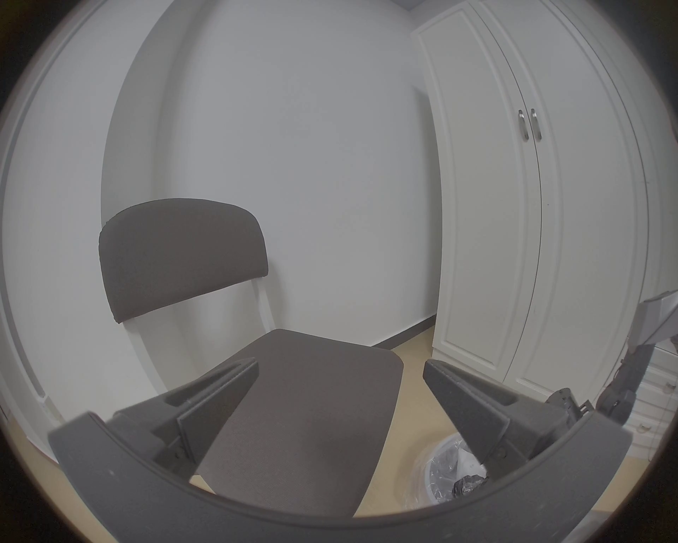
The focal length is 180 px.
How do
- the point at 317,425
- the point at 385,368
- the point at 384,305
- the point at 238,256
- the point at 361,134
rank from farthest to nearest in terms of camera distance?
1. the point at 384,305
2. the point at 361,134
3. the point at 238,256
4. the point at 385,368
5. the point at 317,425

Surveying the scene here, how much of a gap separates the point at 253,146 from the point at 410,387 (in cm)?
117.0

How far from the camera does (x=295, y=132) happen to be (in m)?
0.561

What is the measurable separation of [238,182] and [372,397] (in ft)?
2.241

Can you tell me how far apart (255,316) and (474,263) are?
33.93 inches

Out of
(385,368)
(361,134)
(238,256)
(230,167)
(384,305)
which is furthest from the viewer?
(384,305)

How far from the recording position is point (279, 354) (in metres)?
0.388

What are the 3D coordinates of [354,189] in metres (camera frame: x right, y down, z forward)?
(0.068, -0.347, 0.718)

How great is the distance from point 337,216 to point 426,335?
3.150 feet

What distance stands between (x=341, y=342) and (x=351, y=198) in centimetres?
56.1

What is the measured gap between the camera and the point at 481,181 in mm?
512

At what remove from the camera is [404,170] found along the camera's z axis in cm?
82.8

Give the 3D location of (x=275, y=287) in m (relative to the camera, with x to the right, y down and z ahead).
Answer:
(-0.227, 0.056, 0.643)

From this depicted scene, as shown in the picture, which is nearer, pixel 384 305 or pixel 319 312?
pixel 319 312

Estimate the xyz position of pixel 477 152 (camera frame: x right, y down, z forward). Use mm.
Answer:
(518, -445, 488)

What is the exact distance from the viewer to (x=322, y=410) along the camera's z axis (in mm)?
243

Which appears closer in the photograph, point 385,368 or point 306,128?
point 385,368

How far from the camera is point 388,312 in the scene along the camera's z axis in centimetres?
94.3

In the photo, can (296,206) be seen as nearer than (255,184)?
No

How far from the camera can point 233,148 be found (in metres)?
0.480

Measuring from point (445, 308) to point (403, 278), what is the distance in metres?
0.271

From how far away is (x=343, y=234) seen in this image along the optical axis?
733mm

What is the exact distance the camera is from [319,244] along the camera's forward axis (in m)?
0.692
